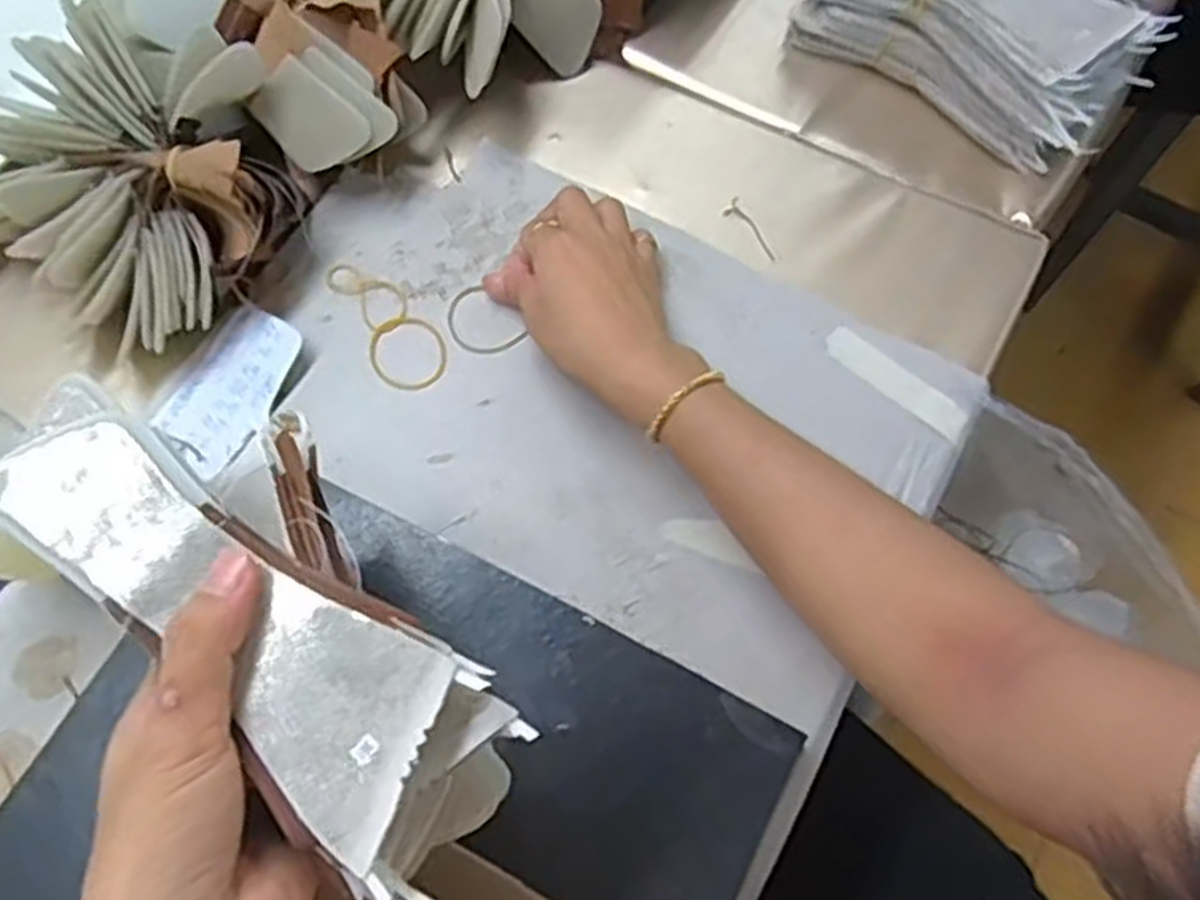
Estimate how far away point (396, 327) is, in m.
0.546
